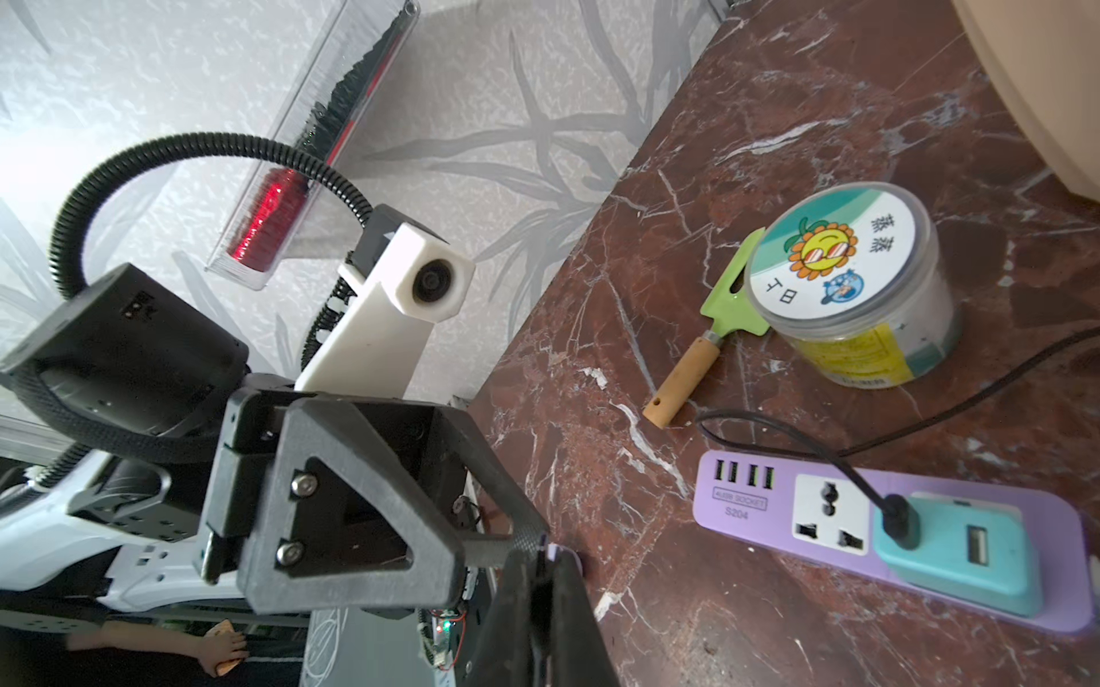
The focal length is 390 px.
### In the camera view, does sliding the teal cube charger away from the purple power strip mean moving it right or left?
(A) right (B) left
A

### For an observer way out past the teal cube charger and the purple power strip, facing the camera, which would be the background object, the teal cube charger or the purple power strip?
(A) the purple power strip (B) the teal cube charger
B

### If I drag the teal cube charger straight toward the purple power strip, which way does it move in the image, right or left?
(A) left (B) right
A

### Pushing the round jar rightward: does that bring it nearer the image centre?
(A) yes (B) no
B

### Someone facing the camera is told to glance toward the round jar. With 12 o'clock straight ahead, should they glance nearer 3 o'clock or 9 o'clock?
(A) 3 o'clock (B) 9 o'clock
B

